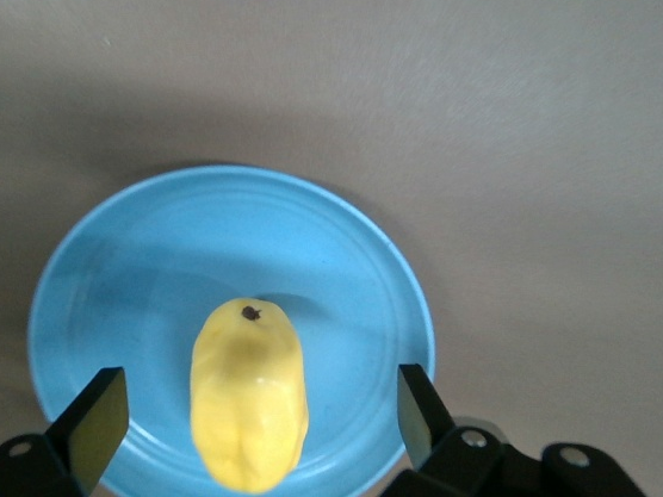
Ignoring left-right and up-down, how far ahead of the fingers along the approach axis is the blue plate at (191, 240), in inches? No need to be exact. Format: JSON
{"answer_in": 3}

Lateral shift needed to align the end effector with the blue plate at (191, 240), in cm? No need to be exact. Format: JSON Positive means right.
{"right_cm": -4}

